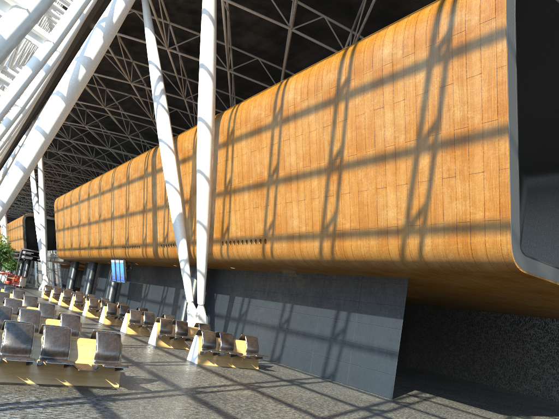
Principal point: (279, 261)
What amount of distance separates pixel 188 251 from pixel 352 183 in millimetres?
9092

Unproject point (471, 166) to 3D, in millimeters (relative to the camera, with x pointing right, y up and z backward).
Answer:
(3468, 1724, -8675)

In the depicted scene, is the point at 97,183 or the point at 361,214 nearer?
the point at 361,214

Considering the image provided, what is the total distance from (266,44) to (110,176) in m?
12.6

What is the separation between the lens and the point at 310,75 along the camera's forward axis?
1234 centimetres

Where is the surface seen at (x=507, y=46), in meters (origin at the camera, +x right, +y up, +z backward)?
(3.82, 3.60, -8.06)

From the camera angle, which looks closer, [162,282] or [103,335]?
[103,335]

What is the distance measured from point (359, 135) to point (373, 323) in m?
4.94

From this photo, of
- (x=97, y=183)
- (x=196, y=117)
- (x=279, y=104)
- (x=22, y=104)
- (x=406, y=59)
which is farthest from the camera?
(x=196, y=117)

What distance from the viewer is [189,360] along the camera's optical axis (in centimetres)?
1277

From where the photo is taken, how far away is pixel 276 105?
44.4 feet

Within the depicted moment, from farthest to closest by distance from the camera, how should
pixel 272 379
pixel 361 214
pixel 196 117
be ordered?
pixel 196 117 → pixel 272 379 → pixel 361 214

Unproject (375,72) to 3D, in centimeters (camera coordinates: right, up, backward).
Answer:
(209, 411, -1043)

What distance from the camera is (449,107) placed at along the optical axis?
8981 mm

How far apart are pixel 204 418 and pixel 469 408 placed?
8.45 meters

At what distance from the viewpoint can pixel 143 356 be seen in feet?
40.0

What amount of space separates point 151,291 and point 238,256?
12.2 m

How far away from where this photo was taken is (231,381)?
34.6 feet

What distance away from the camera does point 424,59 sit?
9380 mm

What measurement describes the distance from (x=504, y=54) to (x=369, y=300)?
688 cm

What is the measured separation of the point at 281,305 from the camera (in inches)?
645

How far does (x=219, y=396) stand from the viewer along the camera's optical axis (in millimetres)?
8639

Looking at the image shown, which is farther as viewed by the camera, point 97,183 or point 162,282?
point 97,183
